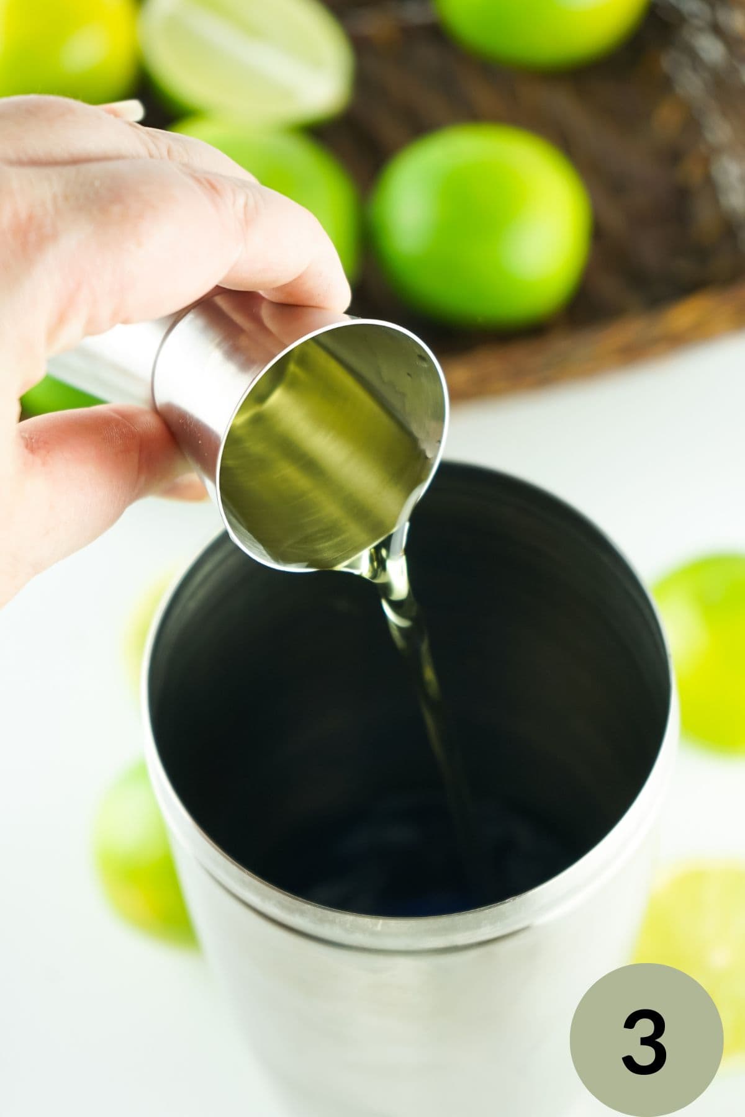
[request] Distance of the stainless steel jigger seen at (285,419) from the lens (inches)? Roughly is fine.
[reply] 13 inches
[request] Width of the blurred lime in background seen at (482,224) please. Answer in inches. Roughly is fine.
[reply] 2 inches
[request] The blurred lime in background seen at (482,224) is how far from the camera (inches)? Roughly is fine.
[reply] 18 inches
